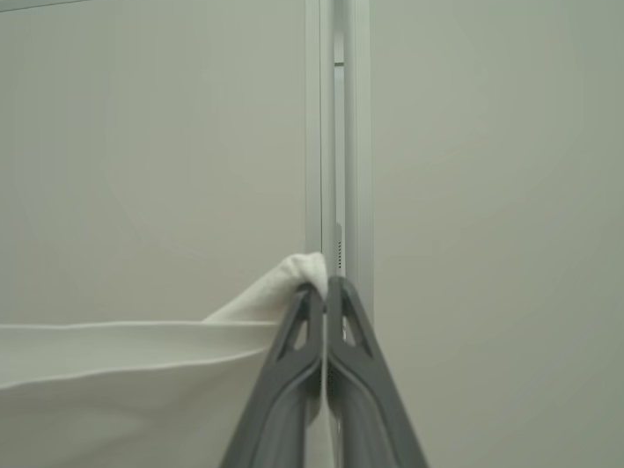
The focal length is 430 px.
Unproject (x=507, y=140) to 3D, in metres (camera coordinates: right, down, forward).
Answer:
(0.221, -0.106, 0.492)

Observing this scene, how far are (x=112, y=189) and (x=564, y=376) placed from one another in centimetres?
58.0

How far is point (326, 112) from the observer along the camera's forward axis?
540mm

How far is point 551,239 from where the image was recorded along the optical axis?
0.46 m

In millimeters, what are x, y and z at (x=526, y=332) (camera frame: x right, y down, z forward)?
(227, 104, 451)

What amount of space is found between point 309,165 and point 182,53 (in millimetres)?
224

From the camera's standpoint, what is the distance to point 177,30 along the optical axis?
57.6cm

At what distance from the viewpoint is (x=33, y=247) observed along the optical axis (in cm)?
58.7

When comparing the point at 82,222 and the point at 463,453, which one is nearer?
the point at 463,453

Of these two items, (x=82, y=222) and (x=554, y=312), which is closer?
(x=554, y=312)

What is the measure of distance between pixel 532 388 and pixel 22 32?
0.79 m

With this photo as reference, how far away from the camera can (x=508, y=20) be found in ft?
1.69

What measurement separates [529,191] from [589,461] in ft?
0.93

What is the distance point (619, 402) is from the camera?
41.8cm

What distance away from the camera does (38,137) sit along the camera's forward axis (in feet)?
1.97

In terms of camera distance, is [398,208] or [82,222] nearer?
[398,208]

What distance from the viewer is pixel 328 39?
1.753 feet

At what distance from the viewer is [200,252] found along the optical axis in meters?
0.54

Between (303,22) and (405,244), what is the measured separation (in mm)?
298

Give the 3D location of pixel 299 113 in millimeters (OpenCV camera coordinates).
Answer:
(-15, -148, 540)

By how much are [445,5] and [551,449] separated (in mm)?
515
